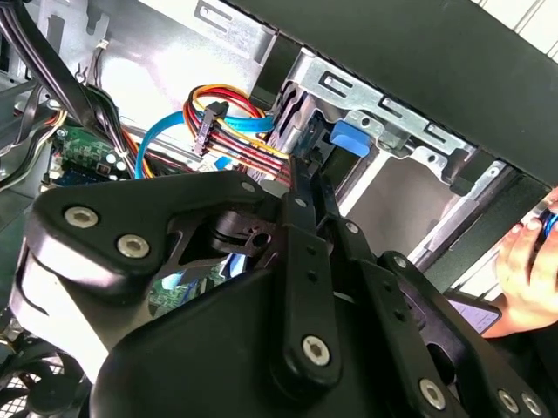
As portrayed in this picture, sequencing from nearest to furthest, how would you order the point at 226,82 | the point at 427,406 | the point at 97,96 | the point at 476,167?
the point at 427,406 < the point at 476,167 < the point at 97,96 < the point at 226,82

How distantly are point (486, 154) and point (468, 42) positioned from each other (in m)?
0.048

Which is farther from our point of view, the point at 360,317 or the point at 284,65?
the point at 284,65

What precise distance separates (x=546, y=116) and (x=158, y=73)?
25.8cm

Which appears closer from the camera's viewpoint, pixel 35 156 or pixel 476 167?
pixel 476 167

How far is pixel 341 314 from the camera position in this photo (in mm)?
91

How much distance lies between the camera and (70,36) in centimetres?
20.8

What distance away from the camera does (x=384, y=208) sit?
245 mm

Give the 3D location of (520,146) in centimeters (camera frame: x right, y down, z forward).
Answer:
(9.4, -2.3, 13.2)

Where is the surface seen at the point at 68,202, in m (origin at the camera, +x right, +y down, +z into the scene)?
(-0.046, -0.001, 0.075)

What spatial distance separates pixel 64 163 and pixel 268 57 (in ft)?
0.831

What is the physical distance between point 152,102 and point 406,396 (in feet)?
0.941

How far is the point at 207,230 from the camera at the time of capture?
0.367 ft

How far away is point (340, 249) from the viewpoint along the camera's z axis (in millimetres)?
118

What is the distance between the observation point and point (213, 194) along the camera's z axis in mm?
103

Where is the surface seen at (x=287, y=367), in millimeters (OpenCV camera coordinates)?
(2, 30, 63)

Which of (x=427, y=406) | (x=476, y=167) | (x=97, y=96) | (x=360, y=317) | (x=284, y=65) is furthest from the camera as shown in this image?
(x=97, y=96)

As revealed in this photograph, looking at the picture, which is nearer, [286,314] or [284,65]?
[286,314]

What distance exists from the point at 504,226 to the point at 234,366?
0.141m

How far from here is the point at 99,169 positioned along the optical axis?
0.296 metres

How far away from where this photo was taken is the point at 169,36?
0.861 ft

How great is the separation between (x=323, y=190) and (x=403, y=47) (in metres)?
0.061

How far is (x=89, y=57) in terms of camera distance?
0.705ft
